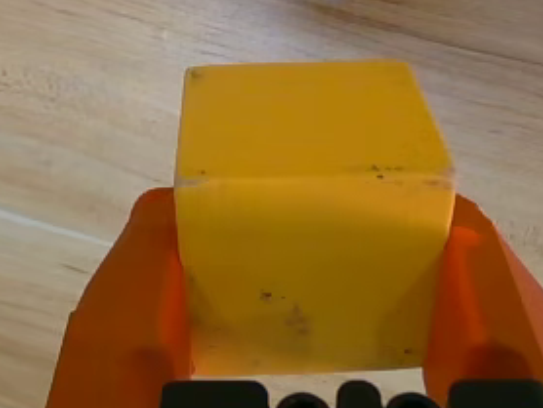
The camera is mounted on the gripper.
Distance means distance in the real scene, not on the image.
pixel (x=26, y=40) ↔ pixel (x=442, y=235) distance: 6.2 inches
pixel (x=233, y=14) ↔ pixel (x=38, y=82) distance: 2.6 inches
pixel (x=358, y=4) ↔ pixel (x=168, y=293) distance: 4.8 inches
closer: pixel (x=38, y=82) or pixel (x=520, y=405): pixel (x=520, y=405)
